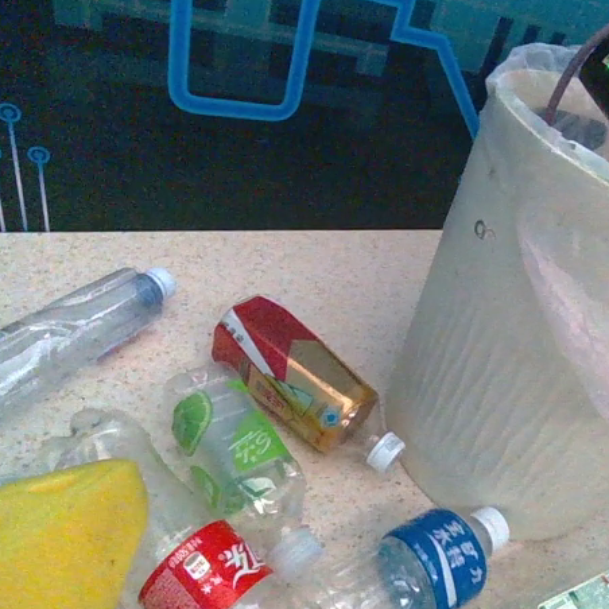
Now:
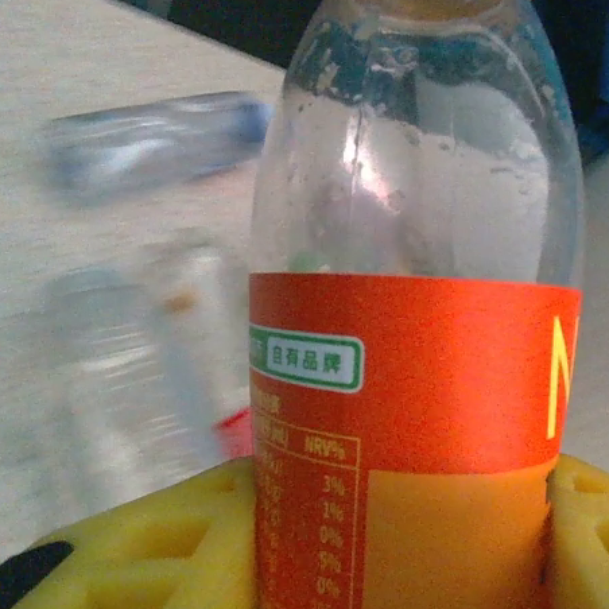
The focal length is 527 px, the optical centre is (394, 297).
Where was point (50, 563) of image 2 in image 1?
on the gripper
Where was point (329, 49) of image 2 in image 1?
moved
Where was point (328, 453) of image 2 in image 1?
moved
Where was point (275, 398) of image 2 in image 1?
moved
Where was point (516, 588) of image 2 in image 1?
on the gripper
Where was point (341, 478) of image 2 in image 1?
moved
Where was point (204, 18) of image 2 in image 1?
[94, 214]
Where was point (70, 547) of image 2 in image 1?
on the gripper
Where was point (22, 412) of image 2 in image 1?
out of view
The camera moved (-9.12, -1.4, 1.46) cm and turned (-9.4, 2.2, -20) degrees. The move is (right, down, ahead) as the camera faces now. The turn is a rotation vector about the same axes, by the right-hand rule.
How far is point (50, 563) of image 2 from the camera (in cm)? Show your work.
In image 1: it moves with the camera, so can't triangulate
Depth ≈ 5.7 cm
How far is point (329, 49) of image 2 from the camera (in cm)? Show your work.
In image 1: it moved, so can't triangulate
Depth ≈ 8.5 cm
